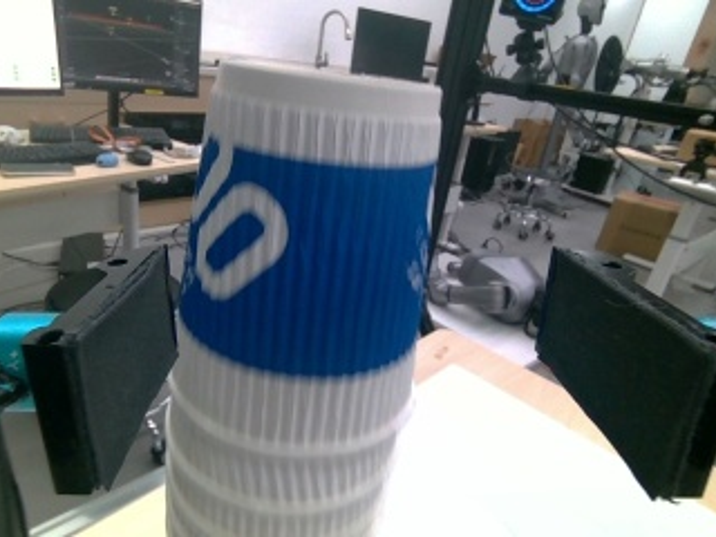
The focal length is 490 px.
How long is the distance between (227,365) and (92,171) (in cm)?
133.8

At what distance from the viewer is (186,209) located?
263.8cm

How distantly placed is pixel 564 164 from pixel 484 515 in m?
5.351

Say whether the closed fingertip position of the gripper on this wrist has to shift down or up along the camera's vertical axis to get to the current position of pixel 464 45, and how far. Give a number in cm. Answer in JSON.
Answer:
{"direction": "up", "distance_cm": 57.3}

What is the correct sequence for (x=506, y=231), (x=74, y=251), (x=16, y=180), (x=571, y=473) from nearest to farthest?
1. (x=571, y=473)
2. (x=16, y=180)
3. (x=74, y=251)
4. (x=506, y=231)

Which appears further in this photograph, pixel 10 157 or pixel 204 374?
pixel 10 157

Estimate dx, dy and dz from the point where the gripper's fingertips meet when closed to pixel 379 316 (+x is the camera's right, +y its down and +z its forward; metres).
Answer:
(0.006, 0.004, 0.003)

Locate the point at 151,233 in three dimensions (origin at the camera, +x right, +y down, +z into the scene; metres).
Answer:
(-1.107, -0.185, 2.504)

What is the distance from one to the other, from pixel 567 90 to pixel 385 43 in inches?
81.09

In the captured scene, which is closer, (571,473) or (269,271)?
(269,271)

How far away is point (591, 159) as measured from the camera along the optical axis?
191.58 inches

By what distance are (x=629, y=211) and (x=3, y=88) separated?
339.4 centimetres

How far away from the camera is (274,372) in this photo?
0.115m

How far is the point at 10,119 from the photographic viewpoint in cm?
163.1

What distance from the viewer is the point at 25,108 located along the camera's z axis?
1.658 meters

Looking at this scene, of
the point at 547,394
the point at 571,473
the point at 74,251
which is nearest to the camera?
the point at 571,473

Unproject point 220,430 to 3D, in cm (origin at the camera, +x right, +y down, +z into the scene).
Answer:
(-3.6, 4.2, 12.3)

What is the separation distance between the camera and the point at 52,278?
1.917m

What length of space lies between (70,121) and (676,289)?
10.580 ft

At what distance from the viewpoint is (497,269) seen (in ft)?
6.824

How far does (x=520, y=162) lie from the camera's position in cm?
507.1

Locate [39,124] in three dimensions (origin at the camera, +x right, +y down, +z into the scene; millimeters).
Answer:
(-1052, -477, 1503)

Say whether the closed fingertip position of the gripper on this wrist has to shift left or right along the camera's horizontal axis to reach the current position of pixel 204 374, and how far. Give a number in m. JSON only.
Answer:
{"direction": "left", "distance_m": 0.038}

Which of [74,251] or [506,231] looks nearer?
[74,251]

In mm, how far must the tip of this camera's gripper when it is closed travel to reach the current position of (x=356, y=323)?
6

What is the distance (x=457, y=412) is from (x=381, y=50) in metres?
2.779

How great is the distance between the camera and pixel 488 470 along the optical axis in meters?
0.531
